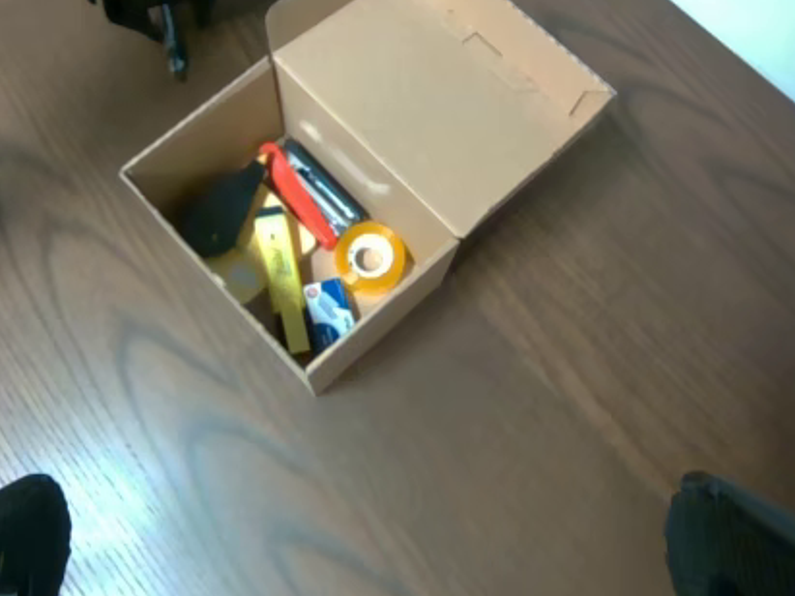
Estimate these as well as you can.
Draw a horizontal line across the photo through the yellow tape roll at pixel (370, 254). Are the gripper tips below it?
Yes.

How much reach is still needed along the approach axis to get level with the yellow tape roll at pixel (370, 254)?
39.7 centimetres.

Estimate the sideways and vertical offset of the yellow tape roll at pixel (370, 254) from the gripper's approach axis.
Right by 0.7 centimetres and down by 10.9 centimetres.

